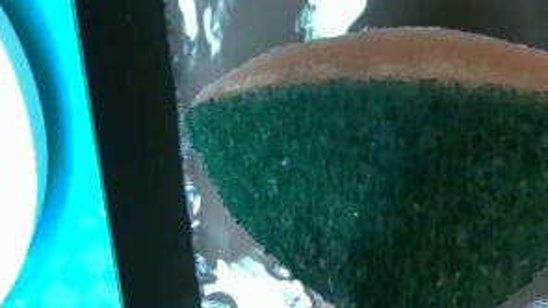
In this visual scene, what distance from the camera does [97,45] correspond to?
171 mm

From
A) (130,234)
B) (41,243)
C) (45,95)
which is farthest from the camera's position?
(41,243)

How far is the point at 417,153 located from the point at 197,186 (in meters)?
0.155

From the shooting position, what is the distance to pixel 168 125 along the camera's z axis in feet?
0.662

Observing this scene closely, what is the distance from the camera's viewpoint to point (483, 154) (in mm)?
63

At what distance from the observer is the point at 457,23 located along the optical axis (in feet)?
0.562

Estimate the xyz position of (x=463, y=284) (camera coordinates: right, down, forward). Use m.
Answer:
(0.021, 0.015, 0.066)

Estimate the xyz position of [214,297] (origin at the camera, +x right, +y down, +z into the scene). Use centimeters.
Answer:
(-2.0, 5.1, 22.5)

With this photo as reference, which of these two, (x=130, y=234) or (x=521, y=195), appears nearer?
(x=521, y=195)

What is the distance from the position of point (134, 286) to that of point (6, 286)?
0.204ft

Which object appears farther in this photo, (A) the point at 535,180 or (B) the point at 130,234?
(B) the point at 130,234

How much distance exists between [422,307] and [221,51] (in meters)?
0.140

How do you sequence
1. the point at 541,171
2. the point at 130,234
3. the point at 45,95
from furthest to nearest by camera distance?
the point at 45,95 > the point at 130,234 > the point at 541,171

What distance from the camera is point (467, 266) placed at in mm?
66

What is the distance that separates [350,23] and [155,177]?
0.077 metres

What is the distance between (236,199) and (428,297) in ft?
0.086

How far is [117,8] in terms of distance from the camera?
0.176 meters

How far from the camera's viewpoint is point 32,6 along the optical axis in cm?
20.6

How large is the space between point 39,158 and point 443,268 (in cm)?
17.8

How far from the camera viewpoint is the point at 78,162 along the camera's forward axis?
0.729 ft

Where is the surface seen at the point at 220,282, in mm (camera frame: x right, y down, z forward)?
(-18, 45, 222)

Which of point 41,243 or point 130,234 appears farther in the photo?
point 41,243

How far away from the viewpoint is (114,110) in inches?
7.04
